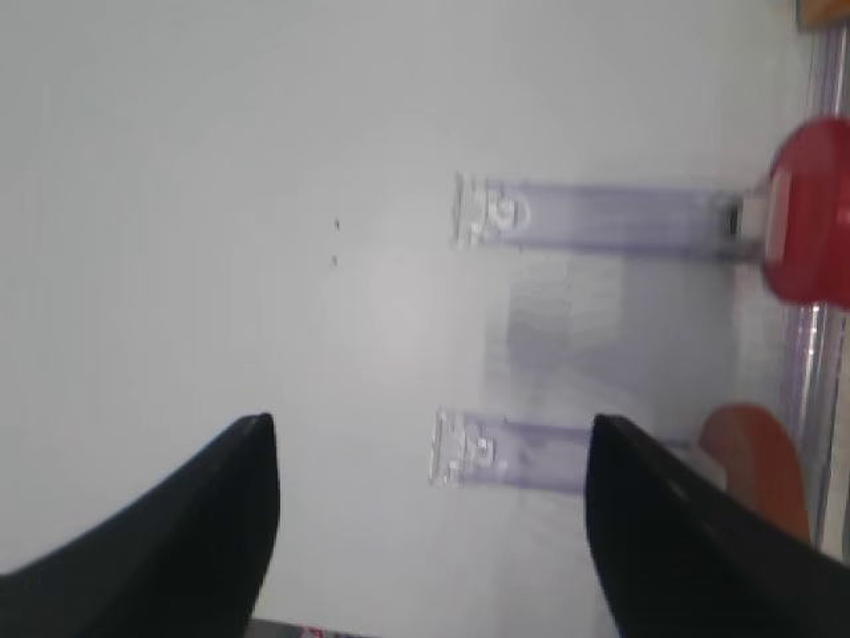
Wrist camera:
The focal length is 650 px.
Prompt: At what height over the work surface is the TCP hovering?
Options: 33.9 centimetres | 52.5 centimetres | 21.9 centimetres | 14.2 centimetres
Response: 21.9 centimetres

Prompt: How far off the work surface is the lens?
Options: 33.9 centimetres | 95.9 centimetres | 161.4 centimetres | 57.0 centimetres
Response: 33.9 centimetres

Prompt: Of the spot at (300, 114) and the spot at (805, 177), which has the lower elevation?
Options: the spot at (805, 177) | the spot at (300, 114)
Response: the spot at (300, 114)

